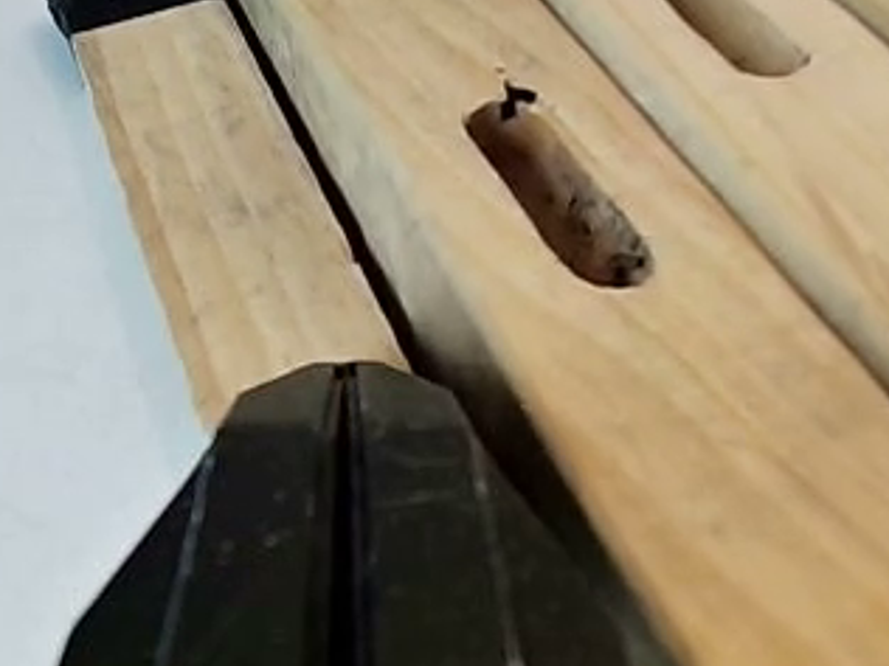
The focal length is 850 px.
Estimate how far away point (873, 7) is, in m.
0.114
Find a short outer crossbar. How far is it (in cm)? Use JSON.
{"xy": [218, 186], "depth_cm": 11.4}
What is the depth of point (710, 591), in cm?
7.1
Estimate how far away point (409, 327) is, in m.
0.102
